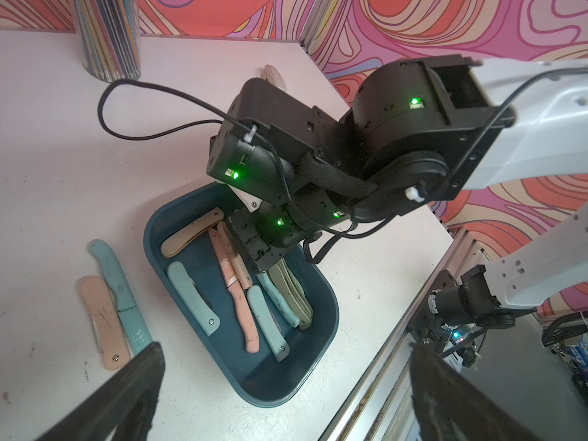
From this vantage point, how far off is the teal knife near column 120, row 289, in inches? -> 10.5 inches.
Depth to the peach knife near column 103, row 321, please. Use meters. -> 0.250 meters.
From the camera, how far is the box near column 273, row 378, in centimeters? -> 29.1 centimeters.
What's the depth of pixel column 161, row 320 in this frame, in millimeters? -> 281 millimeters.
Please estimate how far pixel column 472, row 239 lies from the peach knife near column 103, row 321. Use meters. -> 0.792 meters.
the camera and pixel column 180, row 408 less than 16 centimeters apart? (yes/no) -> No.
